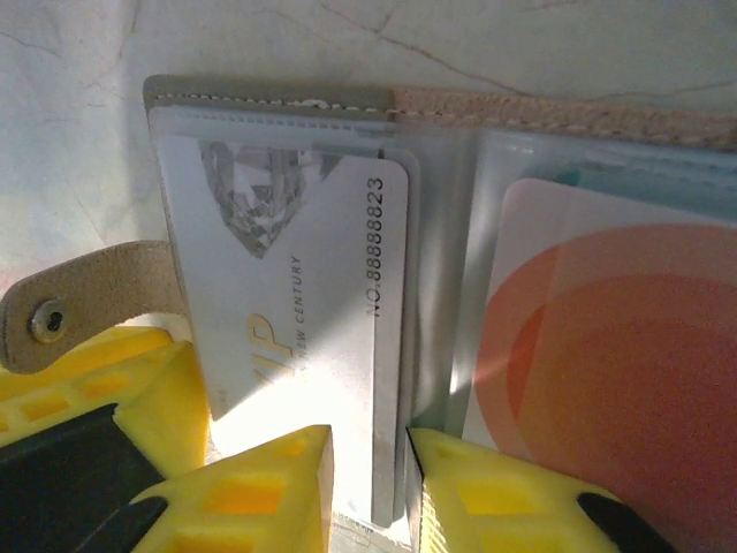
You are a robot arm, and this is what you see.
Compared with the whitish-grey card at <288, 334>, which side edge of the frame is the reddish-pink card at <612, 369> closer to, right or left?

Right.

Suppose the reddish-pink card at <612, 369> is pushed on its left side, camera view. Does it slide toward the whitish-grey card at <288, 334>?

No.

